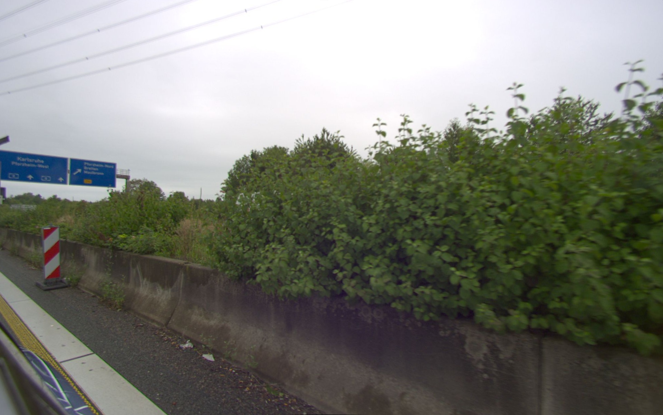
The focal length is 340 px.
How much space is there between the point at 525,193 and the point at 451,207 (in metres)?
0.56

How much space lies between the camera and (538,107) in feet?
7.08

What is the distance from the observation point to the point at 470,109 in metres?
2.53

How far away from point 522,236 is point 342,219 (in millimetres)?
1173

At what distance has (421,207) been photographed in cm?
238

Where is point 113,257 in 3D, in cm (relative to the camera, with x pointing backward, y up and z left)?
(-591, -85, 365)

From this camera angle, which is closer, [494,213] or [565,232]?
[565,232]

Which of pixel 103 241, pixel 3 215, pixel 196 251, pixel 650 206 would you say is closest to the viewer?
pixel 650 206

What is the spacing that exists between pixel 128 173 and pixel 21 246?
185ft

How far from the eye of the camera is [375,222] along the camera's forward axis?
258 cm

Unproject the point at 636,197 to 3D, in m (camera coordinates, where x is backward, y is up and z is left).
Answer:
(-1.43, 0.03, -1.29)

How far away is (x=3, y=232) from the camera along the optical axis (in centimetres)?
1565

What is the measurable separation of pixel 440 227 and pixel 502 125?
880 mm

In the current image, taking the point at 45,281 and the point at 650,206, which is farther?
the point at 45,281

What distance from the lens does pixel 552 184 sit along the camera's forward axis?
214 centimetres

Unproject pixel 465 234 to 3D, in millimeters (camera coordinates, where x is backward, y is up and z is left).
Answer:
(-2096, -169, -846)

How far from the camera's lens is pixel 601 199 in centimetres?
183

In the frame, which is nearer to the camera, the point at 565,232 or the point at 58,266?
the point at 565,232

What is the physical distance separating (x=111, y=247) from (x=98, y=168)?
6348cm

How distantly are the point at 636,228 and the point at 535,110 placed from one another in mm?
824

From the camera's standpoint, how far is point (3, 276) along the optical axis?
26.9 ft

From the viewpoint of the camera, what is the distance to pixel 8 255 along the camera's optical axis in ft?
40.5

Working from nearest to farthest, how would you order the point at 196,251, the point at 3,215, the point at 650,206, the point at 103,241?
1. the point at 650,206
2. the point at 196,251
3. the point at 103,241
4. the point at 3,215
